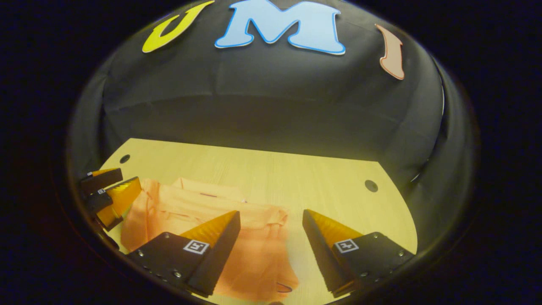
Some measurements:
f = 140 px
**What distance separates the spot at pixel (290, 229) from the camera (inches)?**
Approximately 8.4 inches.

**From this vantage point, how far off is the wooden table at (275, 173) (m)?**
The depth is 0.328 metres.

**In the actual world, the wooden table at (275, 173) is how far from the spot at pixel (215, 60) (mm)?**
About 383 millimetres apart.

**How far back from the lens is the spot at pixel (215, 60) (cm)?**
Roughly 25.1 centimetres from the viewpoint.

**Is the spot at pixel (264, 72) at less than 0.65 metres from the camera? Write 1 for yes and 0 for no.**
1

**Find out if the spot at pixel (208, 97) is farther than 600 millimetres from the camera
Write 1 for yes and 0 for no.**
0

